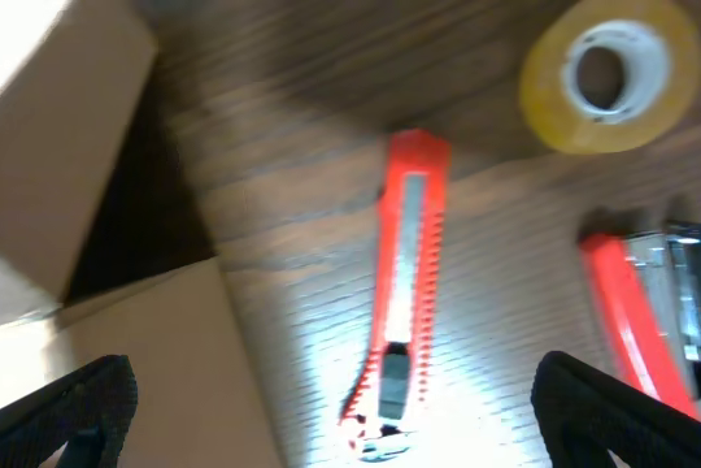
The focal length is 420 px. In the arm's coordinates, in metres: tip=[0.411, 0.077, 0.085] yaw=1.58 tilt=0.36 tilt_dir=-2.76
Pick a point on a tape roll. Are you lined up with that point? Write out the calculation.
Tape roll: at (606, 72)
Spot straight below the gripper: (361, 289)
Gap right in the picture ≈ 0.096 m
Gap up in the picture ≈ 0.092 m
Picture right, in the arm's axes = (cos(yaw), sin(yaw)) = (cos(1.58), sin(1.58)) = (-0.009, 1.000)
Picture up, in the arm's axes = (-sin(yaw), cos(yaw)) = (-1.000, -0.009)
Move = gap right * picture right + gap up * picture up = 0.096 * (-0.009, 1.000) + 0.092 * (-1.000, -0.009) = (-0.093, 0.095) m
Target = tip + move = (0.411, 0.077) + (-0.093, 0.095) = (0.318, 0.172) m
Length of the move = sqrt((-0.093)^2 + 0.095^2) = 0.133 m
Lined up (within 0.02 m)? 0.133 >= 0.02, so no
